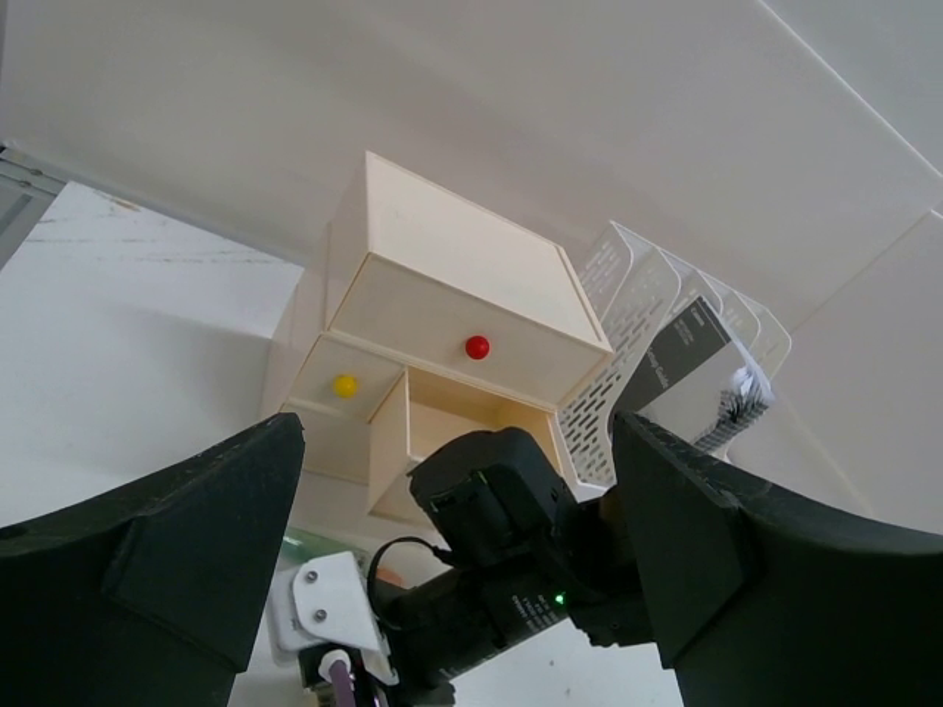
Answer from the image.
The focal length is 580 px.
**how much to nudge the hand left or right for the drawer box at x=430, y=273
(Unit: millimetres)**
Left: 25 millimetres

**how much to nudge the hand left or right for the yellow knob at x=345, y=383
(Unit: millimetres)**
Left: 97 millimetres

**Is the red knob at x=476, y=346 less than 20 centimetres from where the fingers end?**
Nope

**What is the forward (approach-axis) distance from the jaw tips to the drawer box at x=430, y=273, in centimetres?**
22.9 centimetres

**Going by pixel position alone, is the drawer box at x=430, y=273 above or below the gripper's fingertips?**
Above

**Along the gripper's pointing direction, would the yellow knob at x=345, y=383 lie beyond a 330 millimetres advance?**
Nope

